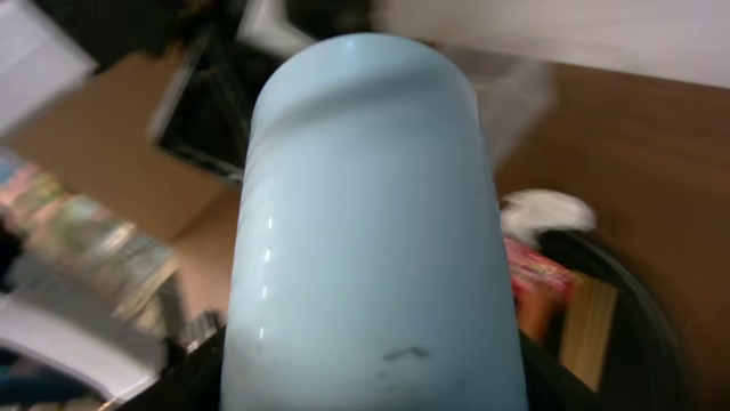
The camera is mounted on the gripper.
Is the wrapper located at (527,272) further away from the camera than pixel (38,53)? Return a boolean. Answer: true
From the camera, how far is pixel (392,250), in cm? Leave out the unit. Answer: 7.1
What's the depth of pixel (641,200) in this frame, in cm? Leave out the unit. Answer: 43.2
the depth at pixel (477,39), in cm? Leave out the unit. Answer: 78.2
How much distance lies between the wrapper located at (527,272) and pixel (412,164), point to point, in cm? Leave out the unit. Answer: 40.7
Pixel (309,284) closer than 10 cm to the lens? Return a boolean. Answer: true
